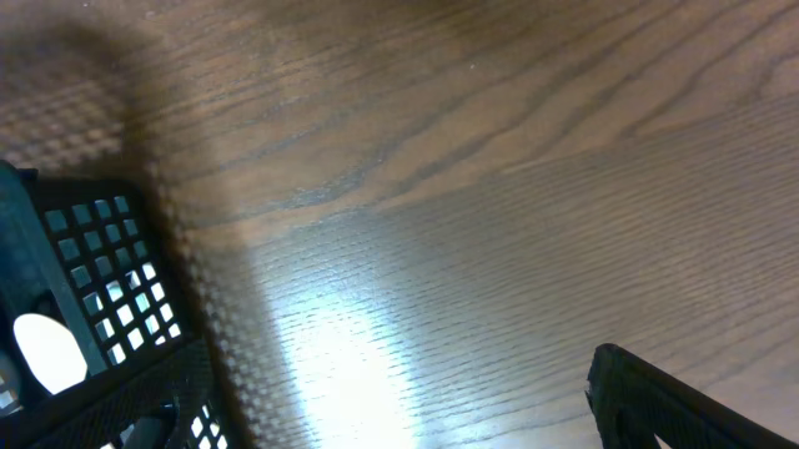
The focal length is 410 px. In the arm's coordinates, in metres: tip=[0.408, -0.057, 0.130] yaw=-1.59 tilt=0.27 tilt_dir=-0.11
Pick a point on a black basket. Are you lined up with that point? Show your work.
Black basket: at (88, 276)
Where the gripper would land: (390, 243)
Error right in the image ≈ -0.127 m
Error up in the image ≈ 0.000 m
Image right, in the arm's axes = (cos(yaw), sin(yaw)) = (cos(-1.59), sin(-1.59)) = (-0.019, -1.000)
Image up, in the arm's axes = (-sin(yaw), cos(yaw)) = (1.000, -0.019)
Move = error right × image right + error up × image up = -0.127 × (-0.019, -1.000) + 0.000 × (1.000, -0.019) = (0.002, 0.127) m
New position = tip + move = (0.408, -0.057) + (0.002, 0.127) = (0.410, 0.070) m
Distance to move = √(0.002² + 0.127²) = 0.127 m
Lined up (within 0.02 m)? 0.127 ≥ 0.02, so no
